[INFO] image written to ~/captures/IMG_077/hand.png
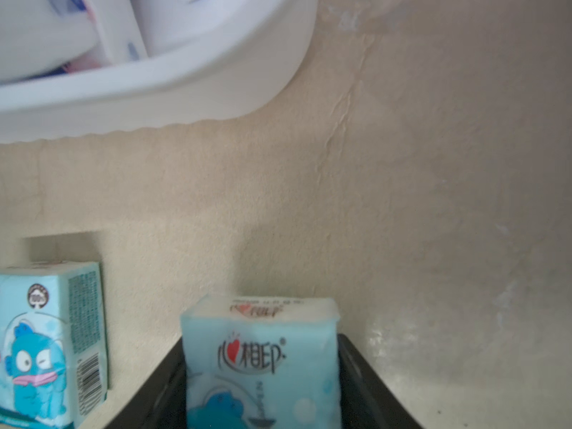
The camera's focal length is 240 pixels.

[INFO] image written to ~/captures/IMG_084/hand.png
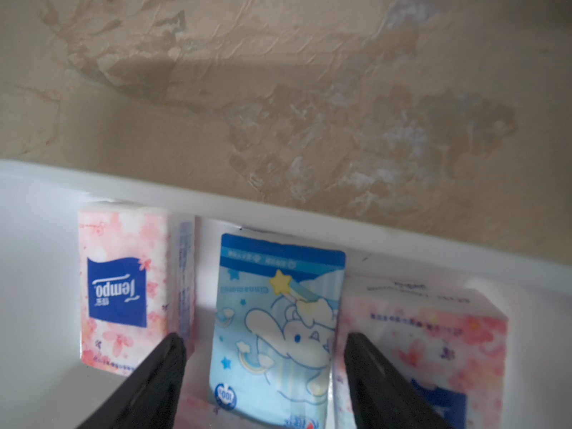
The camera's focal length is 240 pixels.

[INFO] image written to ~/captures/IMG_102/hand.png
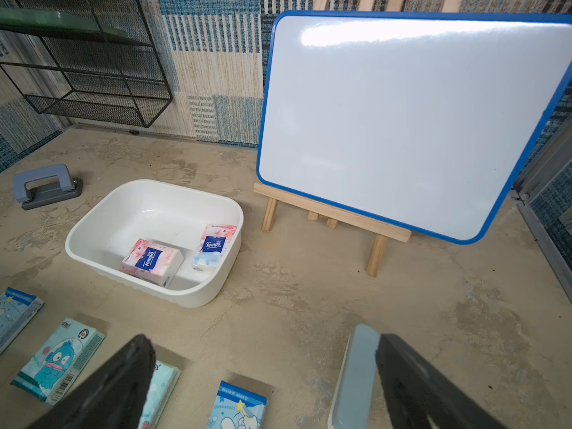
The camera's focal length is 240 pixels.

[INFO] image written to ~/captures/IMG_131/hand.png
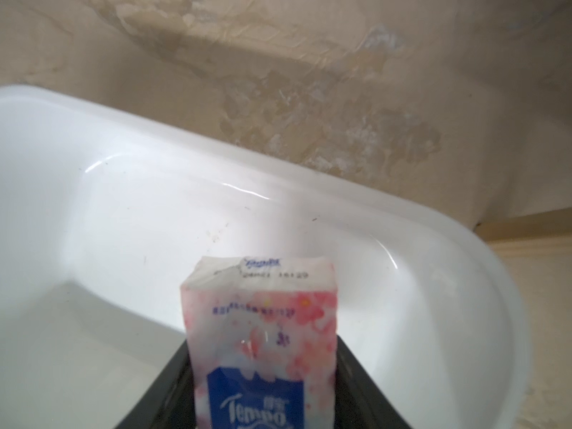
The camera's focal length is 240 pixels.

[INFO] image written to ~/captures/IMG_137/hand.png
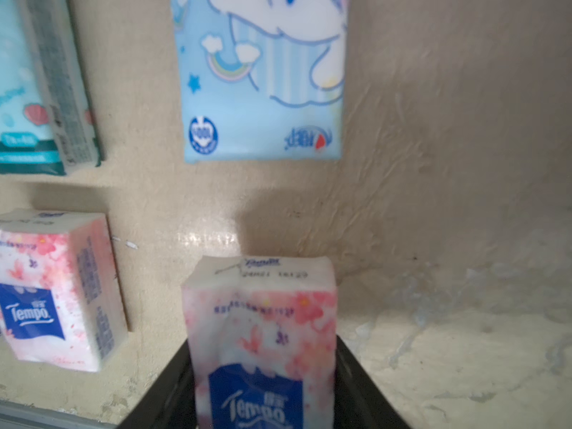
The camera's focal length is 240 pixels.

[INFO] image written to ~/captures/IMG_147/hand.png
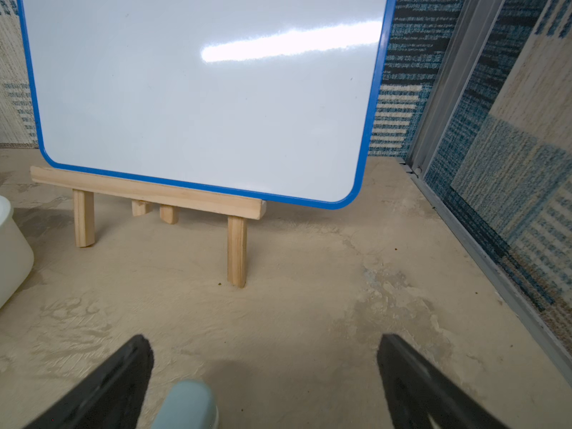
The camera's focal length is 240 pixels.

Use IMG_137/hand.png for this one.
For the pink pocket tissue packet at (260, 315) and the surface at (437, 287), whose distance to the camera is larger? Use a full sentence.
Between the pink pocket tissue packet at (260, 315) and the surface at (437, 287), the one lying at greater depth is the surface at (437, 287).
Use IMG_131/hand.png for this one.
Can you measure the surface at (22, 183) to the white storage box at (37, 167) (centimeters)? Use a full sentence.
The estimated distance from the white storage box at (37, 167) to the surface at (22, 183) is 1.1 cm.
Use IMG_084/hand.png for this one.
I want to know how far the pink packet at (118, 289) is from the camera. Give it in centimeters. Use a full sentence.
As far as I can tell, the pink packet at (118, 289) is 10.5 cm from the camera.
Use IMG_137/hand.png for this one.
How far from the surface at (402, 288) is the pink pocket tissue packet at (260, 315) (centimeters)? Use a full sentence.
The actual distance between the pink pocket tissue packet at (260, 315) and the surface at (402, 288) is close to 7.2 cm.
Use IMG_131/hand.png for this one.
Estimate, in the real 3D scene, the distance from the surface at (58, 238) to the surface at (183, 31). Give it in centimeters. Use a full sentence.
A string stretched from the surface at (58, 238) to the surface at (183, 31) would measure 15.5 cm.
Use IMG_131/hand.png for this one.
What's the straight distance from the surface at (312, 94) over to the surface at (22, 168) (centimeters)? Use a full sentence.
The real-world distance between the surface at (312, 94) and the surface at (22, 168) is approximately 17.0 cm.
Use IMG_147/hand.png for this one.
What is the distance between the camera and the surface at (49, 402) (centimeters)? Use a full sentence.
Relative to the camera, the surface at (49, 402) sits at a depth of 15.4 cm.
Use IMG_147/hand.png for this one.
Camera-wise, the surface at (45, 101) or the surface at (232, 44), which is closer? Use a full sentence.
Out of the surface at (45, 101) and the surface at (232, 44), closest to the camera is the surface at (232, 44).
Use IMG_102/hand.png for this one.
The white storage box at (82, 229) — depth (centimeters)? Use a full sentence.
The distance from the camera to the white storage box at (82, 229) is 34.5 cm.
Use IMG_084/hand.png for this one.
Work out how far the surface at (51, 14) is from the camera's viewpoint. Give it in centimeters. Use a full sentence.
The surface at (51, 14) lies at roughly 13.6 cm from the camera.
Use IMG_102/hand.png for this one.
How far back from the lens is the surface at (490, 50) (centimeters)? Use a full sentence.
From the lens, the surface at (490, 50) is about 24.7 cm away.
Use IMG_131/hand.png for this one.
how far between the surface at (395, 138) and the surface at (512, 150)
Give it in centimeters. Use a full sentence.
Taking depth into account, the surface at (395, 138) and the surface at (512, 150) are 6.1 cm apart.
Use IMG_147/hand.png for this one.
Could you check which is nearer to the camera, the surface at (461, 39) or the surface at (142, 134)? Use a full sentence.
Depth-wise, of the surface at (461, 39) and the surface at (142, 134), the nearer is the surface at (142, 134).
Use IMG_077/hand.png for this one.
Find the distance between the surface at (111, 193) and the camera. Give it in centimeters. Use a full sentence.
The camera is separated from the surface at (111, 193) by 12.5 cm.
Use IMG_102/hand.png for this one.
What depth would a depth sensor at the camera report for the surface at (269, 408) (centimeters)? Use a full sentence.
The surface at (269, 408) is at a depth of 26.6 cm.
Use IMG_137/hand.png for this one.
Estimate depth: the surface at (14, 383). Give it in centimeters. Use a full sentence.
The depth of the surface at (14, 383) is 17.6 cm.
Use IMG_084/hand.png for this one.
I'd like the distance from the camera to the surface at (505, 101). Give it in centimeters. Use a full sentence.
From where the picture was taken, the surface at (505, 101) is about 11.2 cm away.
